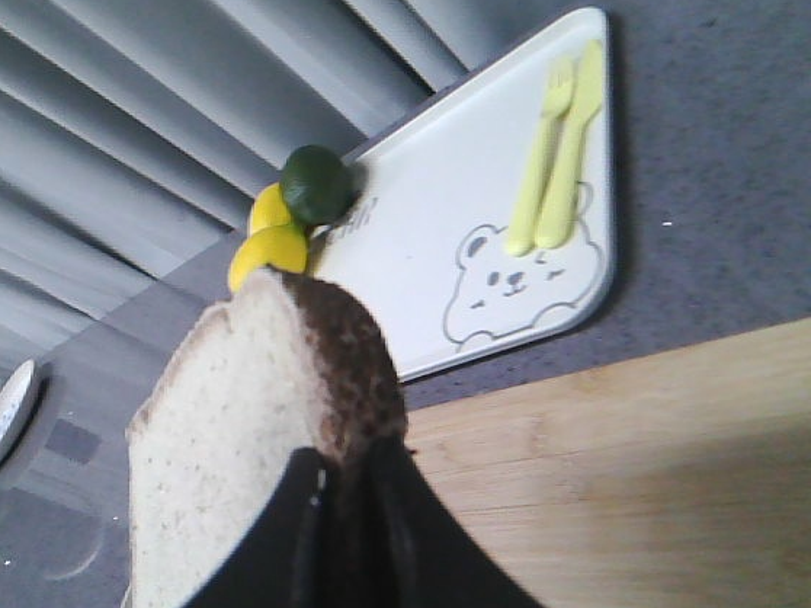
### To land on the bread, should the lime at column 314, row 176 move up or down on screen?
down

### Based on the image, is the lime more than 10 centimetres across? Reply YES or NO.
NO

### Quick one: is the lime closer to the lens than the bread, or farther?
farther

